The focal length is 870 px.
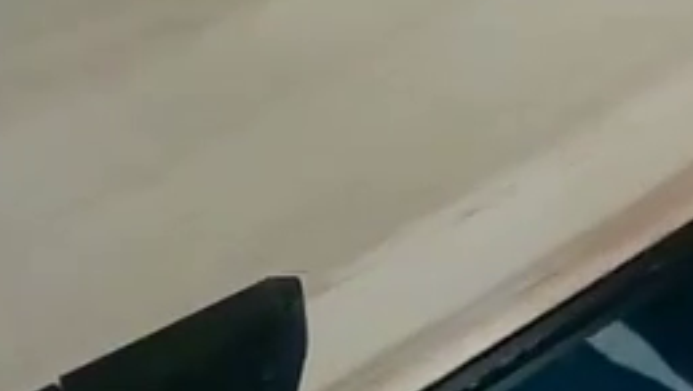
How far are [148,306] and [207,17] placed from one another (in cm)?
9.1

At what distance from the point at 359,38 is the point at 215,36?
0.040m

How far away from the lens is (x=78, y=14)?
0.216 metres

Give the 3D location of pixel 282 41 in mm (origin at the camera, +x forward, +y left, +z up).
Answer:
(239, 16, 41)

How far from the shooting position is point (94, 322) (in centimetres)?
26.6

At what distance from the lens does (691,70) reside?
0.971 ft

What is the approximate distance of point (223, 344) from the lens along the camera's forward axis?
0.090m

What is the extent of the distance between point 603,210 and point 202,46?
0.160 m

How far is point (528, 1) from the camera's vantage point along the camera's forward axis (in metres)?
0.256

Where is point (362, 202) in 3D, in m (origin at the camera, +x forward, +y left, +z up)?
(0.278, -0.006, -0.002)

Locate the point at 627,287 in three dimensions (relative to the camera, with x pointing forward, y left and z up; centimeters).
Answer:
(32.6, -10.9, -3.6)

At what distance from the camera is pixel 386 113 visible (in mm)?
264

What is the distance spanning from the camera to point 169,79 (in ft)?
0.762

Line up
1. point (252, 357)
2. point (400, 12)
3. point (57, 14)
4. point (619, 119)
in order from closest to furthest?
point (252, 357) < point (57, 14) < point (400, 12) < point (619, 119)

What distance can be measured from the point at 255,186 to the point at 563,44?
104 mm

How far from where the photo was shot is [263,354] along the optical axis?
0.320ft

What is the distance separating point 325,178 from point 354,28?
1.95 inches

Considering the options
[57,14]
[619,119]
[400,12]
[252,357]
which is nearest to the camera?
[252,357]

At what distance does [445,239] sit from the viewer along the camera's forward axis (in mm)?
295

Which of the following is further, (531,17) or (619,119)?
(619,119)

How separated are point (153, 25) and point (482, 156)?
11.3 cm

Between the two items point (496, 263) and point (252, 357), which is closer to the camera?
point (252, 357)
